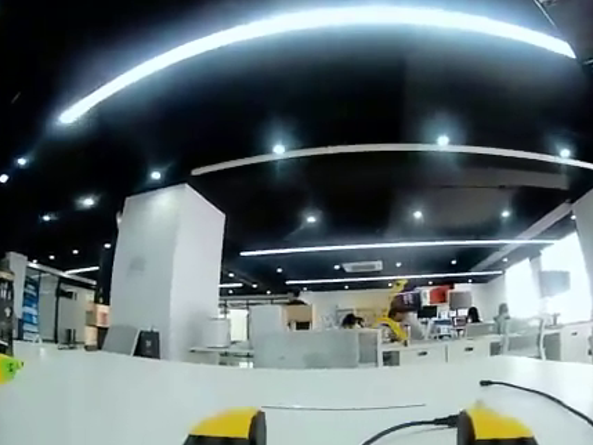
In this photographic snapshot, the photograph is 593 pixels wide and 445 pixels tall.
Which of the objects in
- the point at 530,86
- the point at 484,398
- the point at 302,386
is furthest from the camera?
the point at 530,86

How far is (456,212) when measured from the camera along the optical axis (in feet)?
14.338

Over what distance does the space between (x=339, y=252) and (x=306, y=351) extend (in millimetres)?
4561

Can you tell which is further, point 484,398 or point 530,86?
point 530,86

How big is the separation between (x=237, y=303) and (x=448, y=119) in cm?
501.7

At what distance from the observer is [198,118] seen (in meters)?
2.890

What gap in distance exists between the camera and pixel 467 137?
2763 millimetres

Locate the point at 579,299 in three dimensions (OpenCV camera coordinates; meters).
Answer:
(5.475, 1.277, 3.567)

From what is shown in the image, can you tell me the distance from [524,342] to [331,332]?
2.066m

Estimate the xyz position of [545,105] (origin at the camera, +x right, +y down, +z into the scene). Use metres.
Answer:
(2.368, -1.358, 2.004)

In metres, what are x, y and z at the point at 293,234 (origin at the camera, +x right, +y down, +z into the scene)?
(-0.052, 0.219, 5.500)

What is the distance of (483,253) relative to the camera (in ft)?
16.218

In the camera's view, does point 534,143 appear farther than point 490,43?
Yes

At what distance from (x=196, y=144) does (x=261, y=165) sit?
86.8 centimetres

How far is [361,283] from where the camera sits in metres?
5.477

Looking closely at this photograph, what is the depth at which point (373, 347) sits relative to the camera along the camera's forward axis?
216.6 centimetres

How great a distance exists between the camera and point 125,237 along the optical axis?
124.92 inches

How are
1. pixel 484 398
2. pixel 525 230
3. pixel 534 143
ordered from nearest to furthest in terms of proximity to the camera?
pixel 484 398
pixel 534 143
pixel 525 230

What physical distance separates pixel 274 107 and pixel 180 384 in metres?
2.626

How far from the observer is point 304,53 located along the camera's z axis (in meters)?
2.153

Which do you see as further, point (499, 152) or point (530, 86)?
point (499, 152)

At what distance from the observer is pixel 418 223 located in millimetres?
4875

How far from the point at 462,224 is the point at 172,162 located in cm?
484.6
